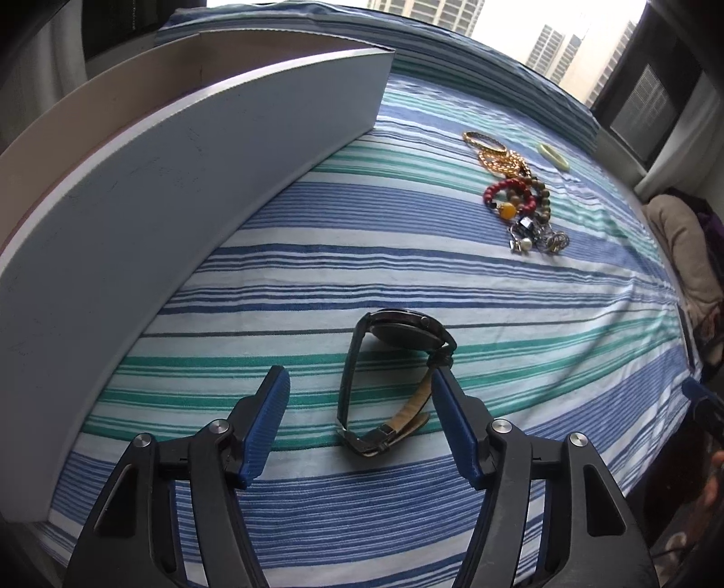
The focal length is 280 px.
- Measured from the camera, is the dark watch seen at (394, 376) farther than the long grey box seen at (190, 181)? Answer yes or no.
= yes
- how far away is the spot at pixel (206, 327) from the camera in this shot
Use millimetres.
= 139
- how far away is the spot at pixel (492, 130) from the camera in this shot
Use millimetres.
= 370
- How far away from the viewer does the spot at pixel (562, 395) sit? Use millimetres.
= 161
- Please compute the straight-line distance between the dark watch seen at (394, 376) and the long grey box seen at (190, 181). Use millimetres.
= 148
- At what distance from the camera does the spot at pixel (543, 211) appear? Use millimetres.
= 264
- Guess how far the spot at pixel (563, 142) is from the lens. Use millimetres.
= 502
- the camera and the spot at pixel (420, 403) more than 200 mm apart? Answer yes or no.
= no
